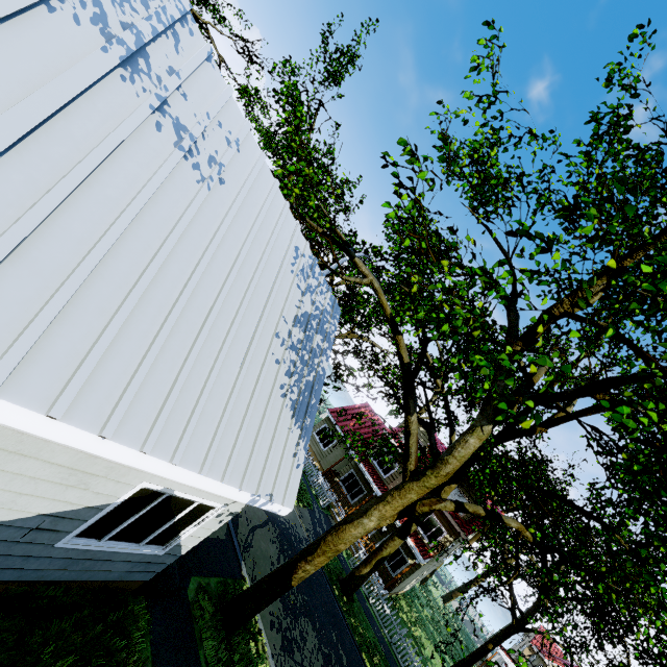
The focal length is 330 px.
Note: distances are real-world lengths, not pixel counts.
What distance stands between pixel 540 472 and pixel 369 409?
52.4ft

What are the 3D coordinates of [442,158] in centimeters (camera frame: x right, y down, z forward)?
(139, -223, 426)

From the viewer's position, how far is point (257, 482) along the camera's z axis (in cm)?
538

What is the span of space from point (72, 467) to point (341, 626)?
47.4 ft

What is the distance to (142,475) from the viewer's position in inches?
175

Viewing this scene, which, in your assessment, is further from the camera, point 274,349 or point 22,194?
point 274,349

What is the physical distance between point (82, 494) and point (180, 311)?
2601 millimetres

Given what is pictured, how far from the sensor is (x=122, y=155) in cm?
336

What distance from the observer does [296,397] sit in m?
6.59

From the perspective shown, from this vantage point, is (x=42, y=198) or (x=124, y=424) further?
(x=124, y=424)

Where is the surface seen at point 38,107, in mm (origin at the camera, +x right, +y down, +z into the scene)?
(-2362, -1804, 2666)

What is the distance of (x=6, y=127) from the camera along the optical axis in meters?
2.48

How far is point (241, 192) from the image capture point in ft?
16.5

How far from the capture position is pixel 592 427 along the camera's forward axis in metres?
15.0

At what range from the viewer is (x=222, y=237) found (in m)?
4.70

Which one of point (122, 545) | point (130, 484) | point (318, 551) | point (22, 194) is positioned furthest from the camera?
point (318, 551)

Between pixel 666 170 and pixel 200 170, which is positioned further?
pixel 666 170

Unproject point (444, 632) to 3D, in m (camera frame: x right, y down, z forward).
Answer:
(10.29, 27.68, 30.92)

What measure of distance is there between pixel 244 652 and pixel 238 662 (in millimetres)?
255

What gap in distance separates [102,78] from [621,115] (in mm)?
9101

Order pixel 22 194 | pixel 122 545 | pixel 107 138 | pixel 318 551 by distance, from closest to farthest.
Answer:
1. pixel 22 194
2. pixel 107 138
3. pixel 122 545
4. pixel 318 551

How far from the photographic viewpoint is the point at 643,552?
6.02 meters

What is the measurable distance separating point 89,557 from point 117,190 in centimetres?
520
